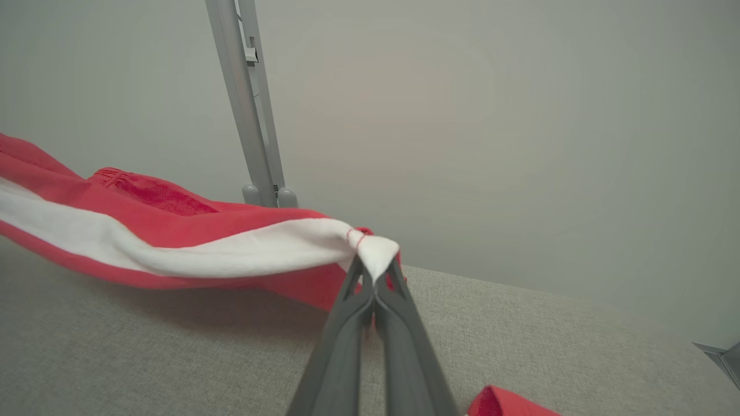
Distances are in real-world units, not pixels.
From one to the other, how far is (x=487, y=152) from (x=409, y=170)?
0.126 meters

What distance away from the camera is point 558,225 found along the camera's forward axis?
453 millimetres

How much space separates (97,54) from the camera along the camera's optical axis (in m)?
0.516

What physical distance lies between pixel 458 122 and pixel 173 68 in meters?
0.502

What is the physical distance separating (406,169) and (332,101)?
0.525 ft

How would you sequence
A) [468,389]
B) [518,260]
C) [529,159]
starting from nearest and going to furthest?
[468,389] → [529,159] → [518,260]

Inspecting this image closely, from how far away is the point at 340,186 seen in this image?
0.549 meters

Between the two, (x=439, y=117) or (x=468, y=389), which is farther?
(x=439, y=117)

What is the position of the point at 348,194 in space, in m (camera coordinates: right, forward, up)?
(-0.040, 0.553, 0.069)

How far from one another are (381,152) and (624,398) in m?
0.417

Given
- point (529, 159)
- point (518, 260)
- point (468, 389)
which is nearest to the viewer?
point (468, 389)

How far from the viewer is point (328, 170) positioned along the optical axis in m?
0.529

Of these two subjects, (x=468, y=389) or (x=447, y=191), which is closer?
(x=468, y=389)

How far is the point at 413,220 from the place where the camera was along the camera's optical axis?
0.541 meters

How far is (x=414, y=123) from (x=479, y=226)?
0.210m

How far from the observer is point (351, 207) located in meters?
0.571

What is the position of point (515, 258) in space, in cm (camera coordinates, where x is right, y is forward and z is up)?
(26.4, 51.4, -5.2)

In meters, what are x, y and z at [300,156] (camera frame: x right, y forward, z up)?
(-0.124, 0.517, 0.133)

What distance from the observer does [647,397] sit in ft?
0.543

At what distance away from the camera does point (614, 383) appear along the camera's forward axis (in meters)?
0.175

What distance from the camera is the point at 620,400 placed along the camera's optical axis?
0.166m

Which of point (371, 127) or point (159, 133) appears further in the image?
point (159, 133)

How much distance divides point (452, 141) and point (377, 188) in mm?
157
